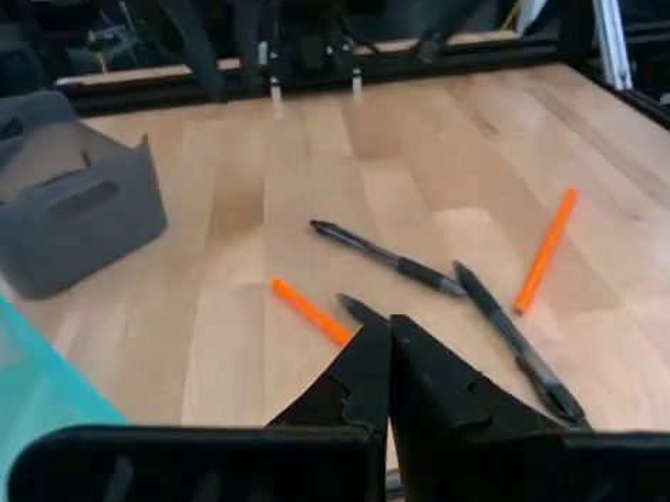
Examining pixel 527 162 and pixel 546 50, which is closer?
pixel 527 162

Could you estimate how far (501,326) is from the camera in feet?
0.930

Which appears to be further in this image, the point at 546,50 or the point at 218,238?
the point at 546,50

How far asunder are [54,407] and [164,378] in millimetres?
63

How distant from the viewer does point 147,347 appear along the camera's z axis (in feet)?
0.991

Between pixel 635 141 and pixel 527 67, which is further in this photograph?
pixel 527 67

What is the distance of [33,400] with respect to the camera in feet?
0.907

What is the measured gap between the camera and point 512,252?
343mm

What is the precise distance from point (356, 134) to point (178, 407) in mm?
354

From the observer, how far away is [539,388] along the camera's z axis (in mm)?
251

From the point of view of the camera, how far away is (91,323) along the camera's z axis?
32.3cm

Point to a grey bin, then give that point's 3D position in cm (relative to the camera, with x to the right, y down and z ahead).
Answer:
(50,196), at (-18.8, -3.6, 30.7)

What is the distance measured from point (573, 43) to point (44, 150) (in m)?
0.661

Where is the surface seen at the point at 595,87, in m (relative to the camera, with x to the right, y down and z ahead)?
(0.329, -0.206, 0.572)

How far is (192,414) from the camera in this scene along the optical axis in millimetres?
261

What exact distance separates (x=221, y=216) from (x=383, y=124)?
8.99 inches

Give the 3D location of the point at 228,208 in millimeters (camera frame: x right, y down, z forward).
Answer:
(-97, -39, 422)

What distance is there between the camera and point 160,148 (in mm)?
526
